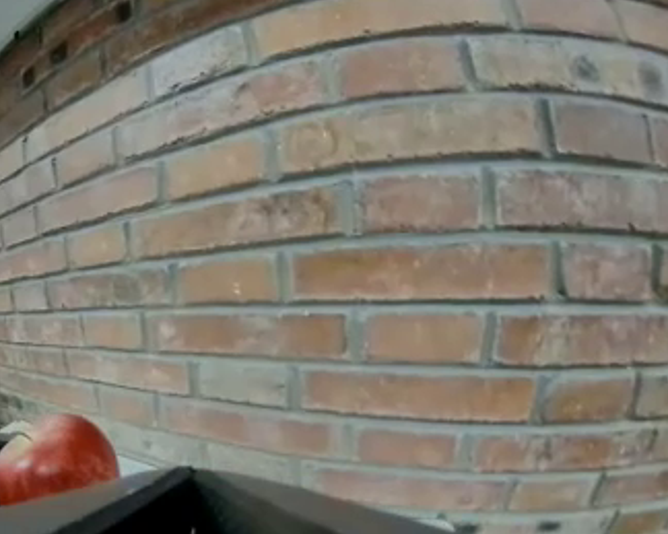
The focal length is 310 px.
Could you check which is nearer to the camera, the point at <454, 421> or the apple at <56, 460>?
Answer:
apple at <56, 460>
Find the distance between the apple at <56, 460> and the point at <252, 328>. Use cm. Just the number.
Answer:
21.7
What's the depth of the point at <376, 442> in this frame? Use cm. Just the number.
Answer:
30.1
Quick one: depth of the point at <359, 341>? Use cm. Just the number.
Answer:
29.3
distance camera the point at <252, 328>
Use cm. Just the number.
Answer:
30.1
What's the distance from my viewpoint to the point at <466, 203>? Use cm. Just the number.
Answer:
27.2
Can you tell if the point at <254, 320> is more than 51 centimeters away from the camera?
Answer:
No
